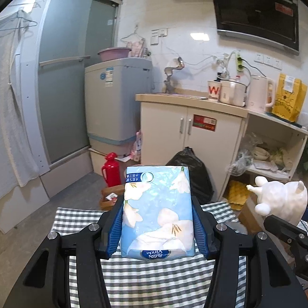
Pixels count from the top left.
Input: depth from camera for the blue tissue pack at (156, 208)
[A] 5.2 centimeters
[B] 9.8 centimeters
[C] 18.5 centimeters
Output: B
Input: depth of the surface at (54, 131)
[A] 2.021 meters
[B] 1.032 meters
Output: B
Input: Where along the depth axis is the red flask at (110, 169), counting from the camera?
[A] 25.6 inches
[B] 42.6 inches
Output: B
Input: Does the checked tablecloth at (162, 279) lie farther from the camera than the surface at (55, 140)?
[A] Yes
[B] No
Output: B
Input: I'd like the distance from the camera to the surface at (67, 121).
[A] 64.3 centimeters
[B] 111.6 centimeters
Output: B
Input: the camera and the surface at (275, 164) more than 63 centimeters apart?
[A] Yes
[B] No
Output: A
